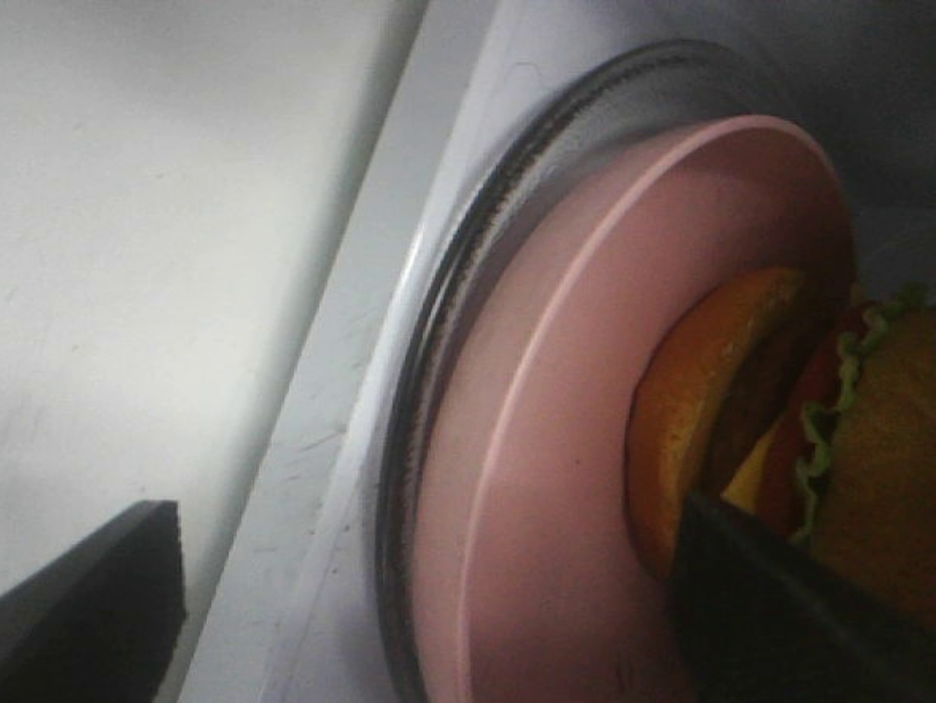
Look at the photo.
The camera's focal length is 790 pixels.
The horizontal direction the round pink plate at column 549, row 660 must move in the image to reach the burger at column 785, row 401 is right.
The answer for where the round pink plate at column 549, row 660 is vertically in the image relative to the burger at column 785, row 401 is down.
